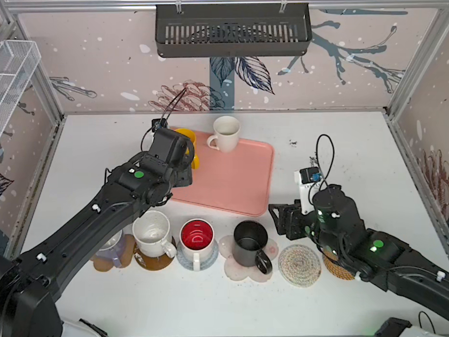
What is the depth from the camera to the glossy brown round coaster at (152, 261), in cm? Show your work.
Actual size ~ 9.2 cm
Opposite edges: (134, 257), (169, 265)
Size in pixels = sqrt((169 - 134)**2 + (265 - 257)**2) = 36 px
Focal length ~ 350 px
Distance from the camera = focal length * actual size / size in pixels = 350 * 9.2 / 36 = 89.4 cm
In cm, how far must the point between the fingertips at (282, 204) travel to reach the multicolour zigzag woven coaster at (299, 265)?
18.7
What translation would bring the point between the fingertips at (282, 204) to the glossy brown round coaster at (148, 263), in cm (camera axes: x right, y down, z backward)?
-32.2, 16.0, -7.2
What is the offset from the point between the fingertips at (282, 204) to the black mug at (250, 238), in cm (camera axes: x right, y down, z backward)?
-6.3, 10.7, -10.1
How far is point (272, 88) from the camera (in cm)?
121.6
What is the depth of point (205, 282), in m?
0.866
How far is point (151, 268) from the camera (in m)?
0.889
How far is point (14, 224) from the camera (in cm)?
101.9
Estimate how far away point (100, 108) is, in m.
1.259
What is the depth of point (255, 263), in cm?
86.8
